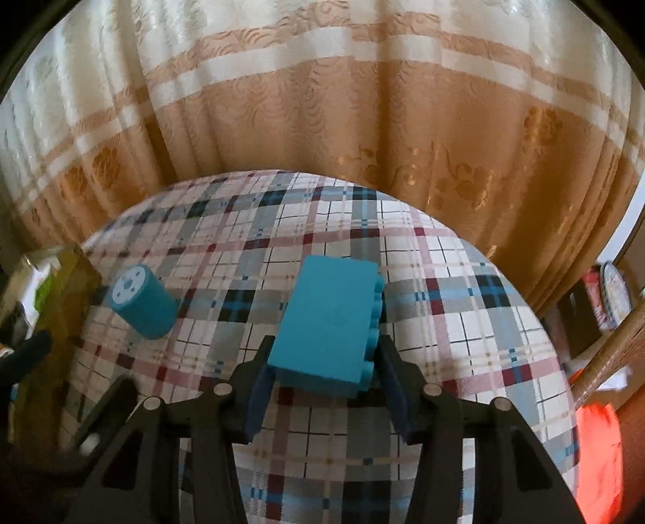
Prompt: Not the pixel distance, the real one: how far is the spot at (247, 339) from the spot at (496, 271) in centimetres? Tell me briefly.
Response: ~16.4 cm

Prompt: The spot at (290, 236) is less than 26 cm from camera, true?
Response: yes

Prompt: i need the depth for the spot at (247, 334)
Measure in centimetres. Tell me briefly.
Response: About 13.7 cm from the camera.

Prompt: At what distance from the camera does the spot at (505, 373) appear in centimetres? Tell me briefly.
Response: I'd say 9.7 cm.

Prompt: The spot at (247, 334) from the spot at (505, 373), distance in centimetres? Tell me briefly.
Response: About 14.6 cm.

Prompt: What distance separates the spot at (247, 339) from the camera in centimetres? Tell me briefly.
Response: 13.5 cm from the camera.

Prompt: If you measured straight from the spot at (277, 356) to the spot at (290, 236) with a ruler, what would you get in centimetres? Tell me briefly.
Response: It comes to 10.5 cm.

